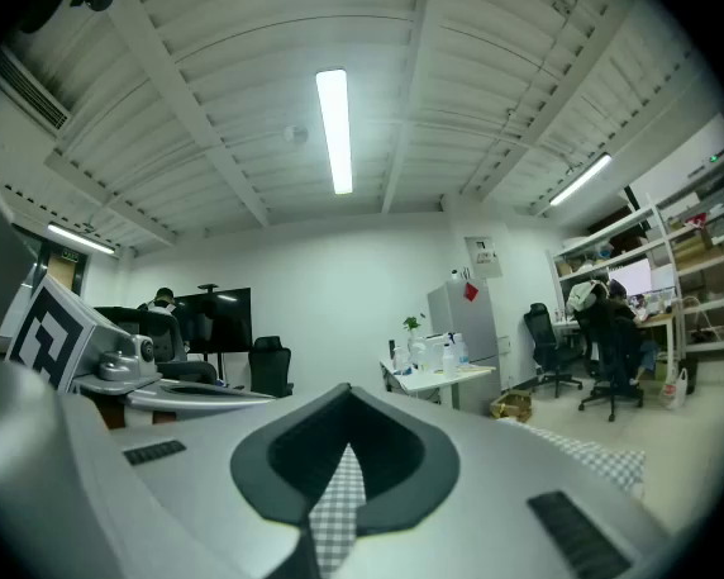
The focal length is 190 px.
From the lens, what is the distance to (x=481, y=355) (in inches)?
66.08

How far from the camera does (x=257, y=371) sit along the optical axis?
72.15 inches

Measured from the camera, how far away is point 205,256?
227.7 cm

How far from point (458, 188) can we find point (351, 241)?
171.7 cm

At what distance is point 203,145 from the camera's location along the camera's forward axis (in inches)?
41.41

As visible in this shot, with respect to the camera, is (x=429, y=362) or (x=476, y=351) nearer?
(x=429, y=362)

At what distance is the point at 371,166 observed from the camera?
1.916 metres

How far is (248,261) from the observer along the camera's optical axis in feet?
7.539

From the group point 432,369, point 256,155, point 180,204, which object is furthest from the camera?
point 180,204

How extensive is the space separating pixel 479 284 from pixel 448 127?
1489 millimetres

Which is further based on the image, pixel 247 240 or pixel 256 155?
pixel 247 240

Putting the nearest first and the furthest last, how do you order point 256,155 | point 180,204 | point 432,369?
point 432,369
point 256,155
point 180,204

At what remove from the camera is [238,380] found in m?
1.955

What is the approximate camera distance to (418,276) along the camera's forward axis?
2.354 metres

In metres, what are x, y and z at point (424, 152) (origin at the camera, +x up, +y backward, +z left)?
(1.470, -1.760, -0.694)

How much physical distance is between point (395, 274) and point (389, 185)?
1053mm

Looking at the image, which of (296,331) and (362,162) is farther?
(296,331)

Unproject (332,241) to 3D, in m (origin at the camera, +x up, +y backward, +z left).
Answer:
(0.628, -2.407, 0.383)

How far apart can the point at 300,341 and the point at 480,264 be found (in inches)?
95.66

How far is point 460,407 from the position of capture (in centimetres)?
156.7

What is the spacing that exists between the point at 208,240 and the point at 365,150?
2.550m

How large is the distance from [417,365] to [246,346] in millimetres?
1675

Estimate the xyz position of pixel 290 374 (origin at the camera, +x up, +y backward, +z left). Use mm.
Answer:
(-1007, -2036, 835)
